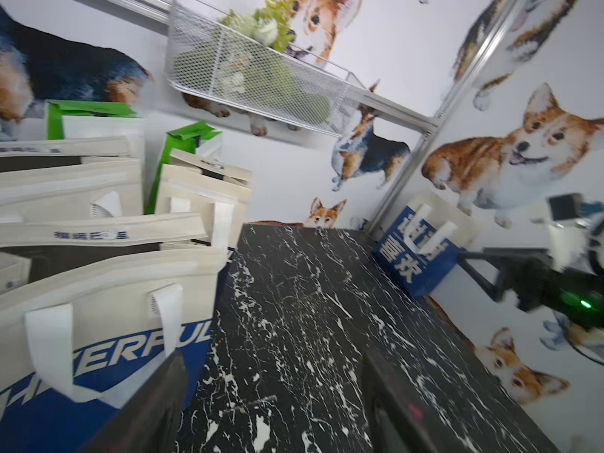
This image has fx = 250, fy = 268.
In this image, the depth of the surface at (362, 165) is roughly eighty-six centimetres.
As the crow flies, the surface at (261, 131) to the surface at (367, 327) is fifty-two centimetres.
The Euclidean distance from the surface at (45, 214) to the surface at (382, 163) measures eighty-eight centimetres.
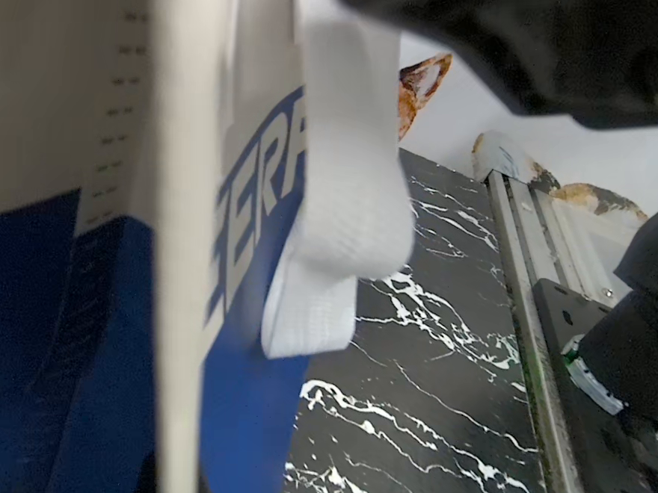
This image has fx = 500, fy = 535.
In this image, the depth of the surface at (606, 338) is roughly forty-one centimetres.
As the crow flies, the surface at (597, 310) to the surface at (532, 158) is twenty-three centimetres.
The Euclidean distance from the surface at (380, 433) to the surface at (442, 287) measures seventeen centimetres.
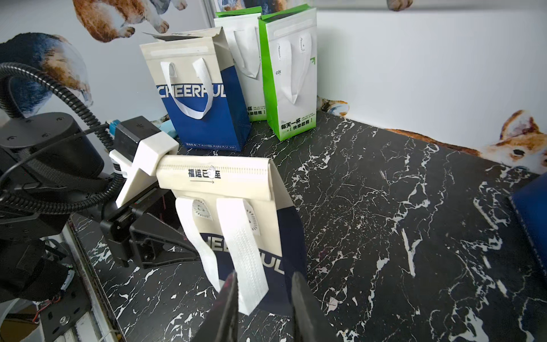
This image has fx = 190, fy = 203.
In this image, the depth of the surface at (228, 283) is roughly nine centimetres.
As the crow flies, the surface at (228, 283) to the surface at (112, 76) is seventy-two centimetres.
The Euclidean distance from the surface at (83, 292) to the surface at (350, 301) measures fifty centimetres.
